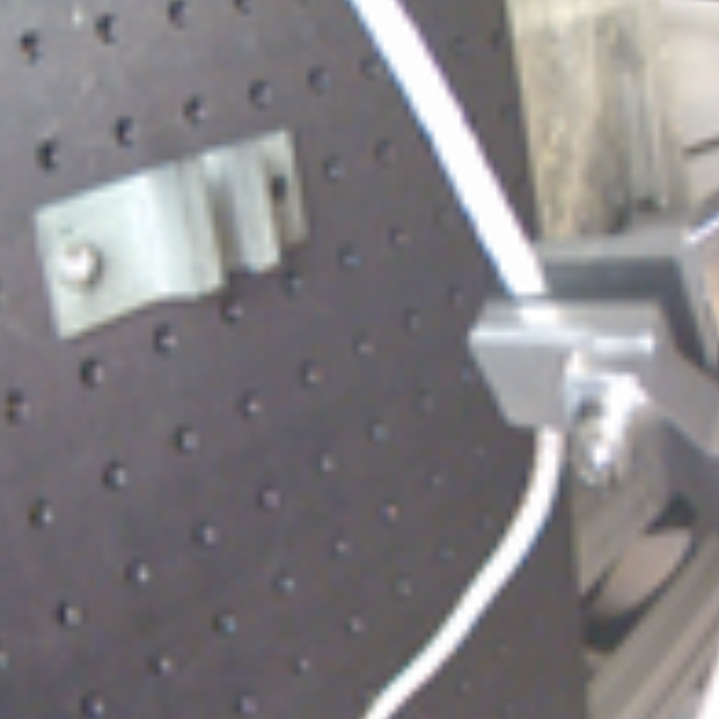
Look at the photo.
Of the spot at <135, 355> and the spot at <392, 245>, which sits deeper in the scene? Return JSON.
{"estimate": "spot at <392, 245>"}
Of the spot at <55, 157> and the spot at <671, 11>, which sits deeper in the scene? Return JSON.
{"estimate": "spot at <671, 11>"}
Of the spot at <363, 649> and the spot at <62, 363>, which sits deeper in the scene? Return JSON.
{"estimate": "spot at <363, 649>"}
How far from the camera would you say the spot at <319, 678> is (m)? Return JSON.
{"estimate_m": 0.285}
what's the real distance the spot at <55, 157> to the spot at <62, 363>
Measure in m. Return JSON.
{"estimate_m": 0.046}
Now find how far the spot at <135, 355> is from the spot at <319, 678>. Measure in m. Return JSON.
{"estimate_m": 0.117}
